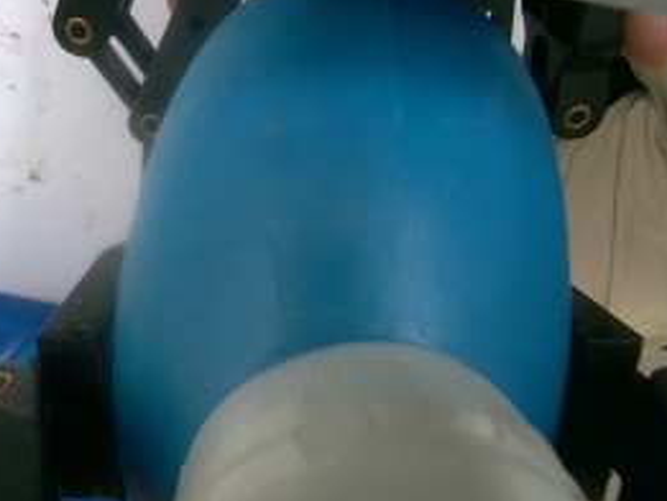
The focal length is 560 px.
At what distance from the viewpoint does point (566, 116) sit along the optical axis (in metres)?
0.127

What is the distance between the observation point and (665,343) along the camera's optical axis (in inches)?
20.54

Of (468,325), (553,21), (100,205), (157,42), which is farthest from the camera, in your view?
(100,205)

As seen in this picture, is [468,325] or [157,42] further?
[157,42]

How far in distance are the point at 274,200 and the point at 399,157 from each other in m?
0.016

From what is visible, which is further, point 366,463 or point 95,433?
point 95,433

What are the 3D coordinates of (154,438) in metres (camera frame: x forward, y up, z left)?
(0.069, -0.024, 0.023)

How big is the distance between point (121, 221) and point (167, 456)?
0.947 ft

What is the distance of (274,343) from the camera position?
0.064m

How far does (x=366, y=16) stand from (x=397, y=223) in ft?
0.100

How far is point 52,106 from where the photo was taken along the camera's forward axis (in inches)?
11.89

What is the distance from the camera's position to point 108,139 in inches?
12.35

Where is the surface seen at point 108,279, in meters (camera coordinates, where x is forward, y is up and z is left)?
(0.087, -0.005, 0.037)

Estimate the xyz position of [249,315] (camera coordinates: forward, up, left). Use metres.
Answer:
(0.065, -0.008, 0.010)

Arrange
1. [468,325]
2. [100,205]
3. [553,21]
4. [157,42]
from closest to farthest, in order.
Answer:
[468,325], [553,21], [157,42], [100,205]

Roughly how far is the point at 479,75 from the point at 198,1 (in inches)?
2.30

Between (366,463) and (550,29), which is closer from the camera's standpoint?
(366,463)

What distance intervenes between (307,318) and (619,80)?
1.963 ft

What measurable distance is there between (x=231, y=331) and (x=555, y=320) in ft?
0.140

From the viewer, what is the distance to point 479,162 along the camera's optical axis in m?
0.072

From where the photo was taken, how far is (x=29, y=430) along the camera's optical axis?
0.058 metres

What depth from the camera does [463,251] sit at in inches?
2.71

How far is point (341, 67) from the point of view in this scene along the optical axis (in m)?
0.071
